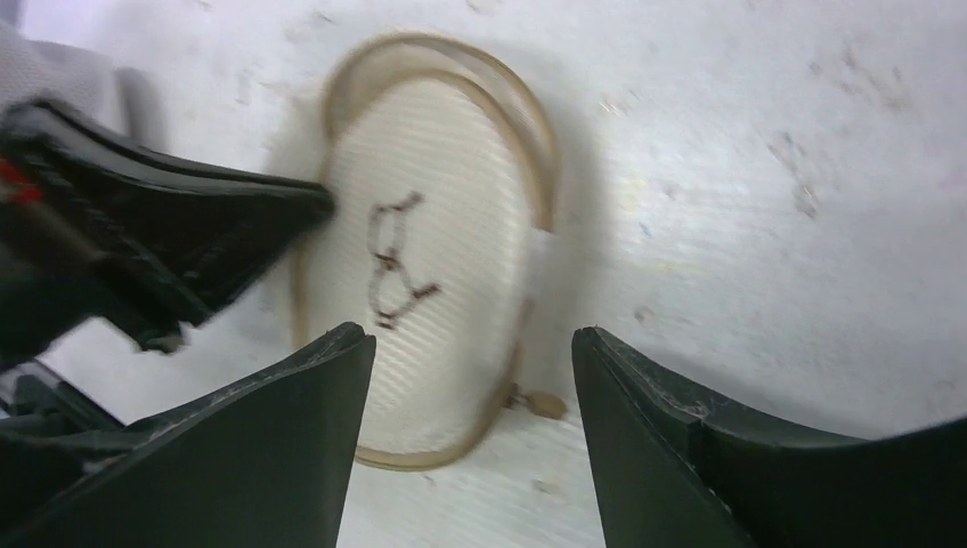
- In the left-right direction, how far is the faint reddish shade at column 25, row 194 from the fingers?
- Left: 0.153 m.
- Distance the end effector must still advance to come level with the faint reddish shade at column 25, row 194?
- 0.047 m.
